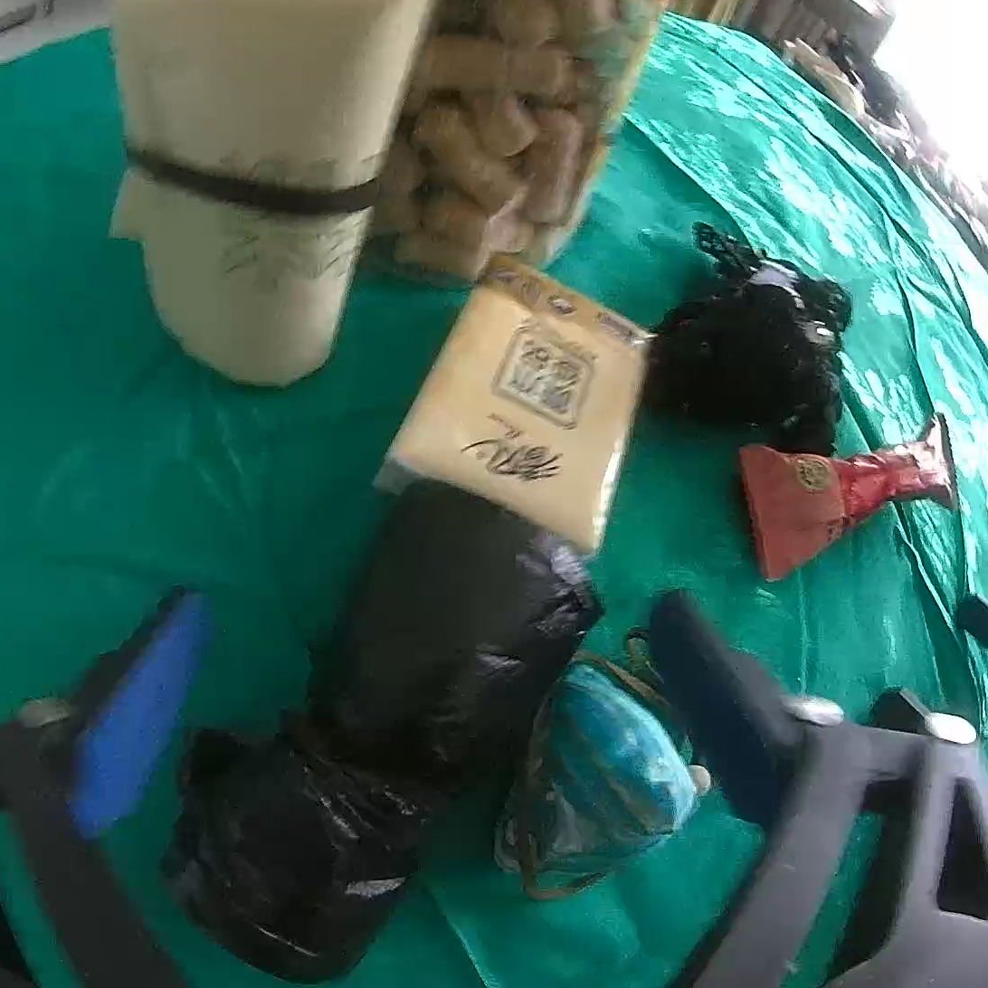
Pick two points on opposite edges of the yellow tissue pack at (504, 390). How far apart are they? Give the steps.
True span ≈ 5.2 cm
Edge pixels: (432, 366), (630, 433)
Span in pixels = √((630 - 432)² + (433 - 366)²) = 209 px
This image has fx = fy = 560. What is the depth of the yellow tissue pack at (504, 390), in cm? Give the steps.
Distance = focal length × true span / span in pixels = 560 × 5.2 / 209 = 13.9 cm
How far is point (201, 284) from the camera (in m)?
0.13
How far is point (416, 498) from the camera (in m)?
0.12
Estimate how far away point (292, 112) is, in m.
0.09
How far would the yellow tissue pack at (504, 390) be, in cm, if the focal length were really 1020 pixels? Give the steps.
Distance = focal length × true span / span in pixels = 1020 × 5.2 / 209 = 25.4 cm
